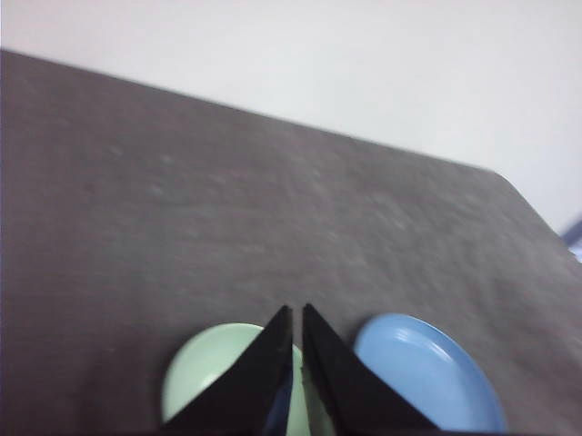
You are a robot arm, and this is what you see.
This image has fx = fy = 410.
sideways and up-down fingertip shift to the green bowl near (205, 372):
8.4 cm left, 18.9 cm down
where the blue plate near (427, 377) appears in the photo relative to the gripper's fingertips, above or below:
below
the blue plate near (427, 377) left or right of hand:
right
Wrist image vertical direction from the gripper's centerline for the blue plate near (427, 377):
down
